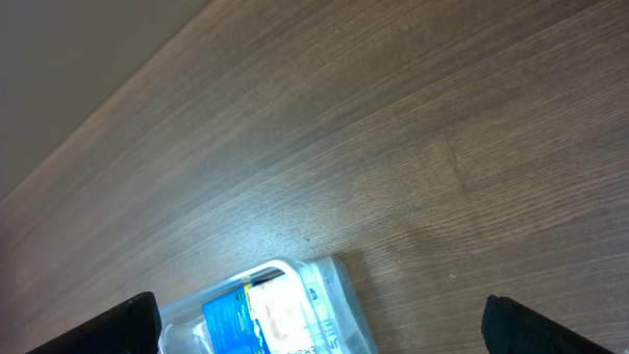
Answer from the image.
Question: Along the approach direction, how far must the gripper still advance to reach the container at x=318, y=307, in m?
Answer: 0.148

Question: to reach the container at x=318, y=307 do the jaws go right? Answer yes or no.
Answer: No

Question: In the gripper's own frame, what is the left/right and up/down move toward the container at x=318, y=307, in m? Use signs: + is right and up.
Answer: -0.011, -0.144

